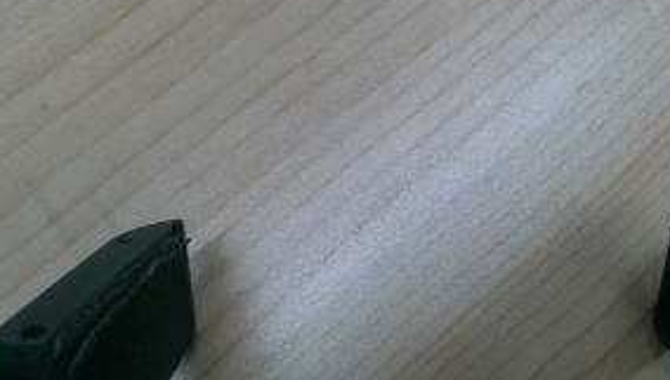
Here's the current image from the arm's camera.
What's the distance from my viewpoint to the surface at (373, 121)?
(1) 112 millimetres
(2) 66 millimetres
1

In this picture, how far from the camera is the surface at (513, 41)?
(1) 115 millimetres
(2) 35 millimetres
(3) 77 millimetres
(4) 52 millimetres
1

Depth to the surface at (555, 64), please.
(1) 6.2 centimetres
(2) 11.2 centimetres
2

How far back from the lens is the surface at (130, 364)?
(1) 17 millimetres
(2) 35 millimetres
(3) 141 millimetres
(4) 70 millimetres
4

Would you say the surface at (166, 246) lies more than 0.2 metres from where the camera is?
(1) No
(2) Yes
1

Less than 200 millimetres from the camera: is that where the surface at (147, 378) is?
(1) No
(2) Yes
2

